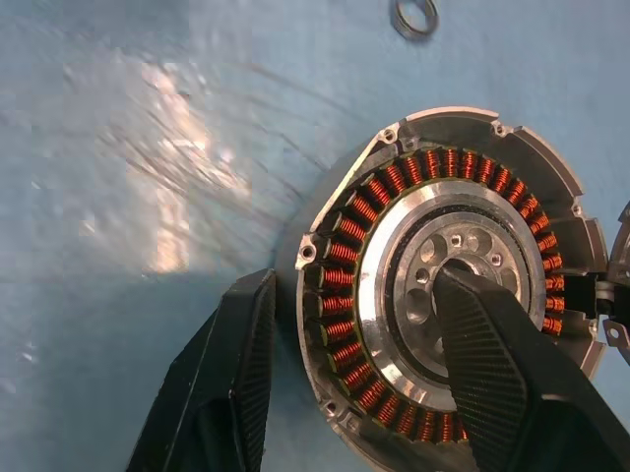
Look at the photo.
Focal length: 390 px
(1) Estimate how far from the lens the spoked rotor at pixel [414, 306] is. Measure in cm. No need to be exact. Spell it out.
Solution: eleven centimetres
(2) How much distance separates the camera from the spot at pixel [304, 177], in cm? No need to be exact. Spell it out.
Solution: twelve centimetres
(3) So how far is the spot at pixel [453, 380] from the spoked rotor at pixel [414, 306], in cm? No need to be exact. Spell it out.
Solution: two centimetres
(4) Is the spot at pixel [540, 69] or the spot at pixel [46, 386] the nearer one?
Solution: the spot at pixel [46, 386]
(5) I want to know how far the spot at pixel [372, 202] is from the camera. Measure in cm. No need to be exact. Spell it out.
Solution: ten centimetres
